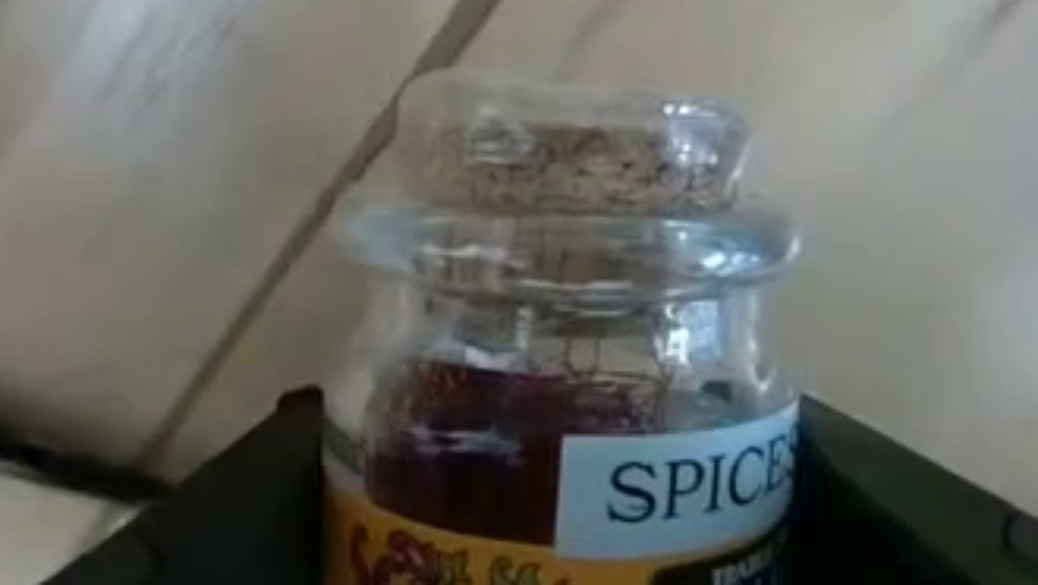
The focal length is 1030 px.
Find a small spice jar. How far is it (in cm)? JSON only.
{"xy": [561, 401], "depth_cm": 7.6}
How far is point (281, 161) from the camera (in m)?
0.12
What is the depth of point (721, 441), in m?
0.08
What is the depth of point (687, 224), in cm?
7.8
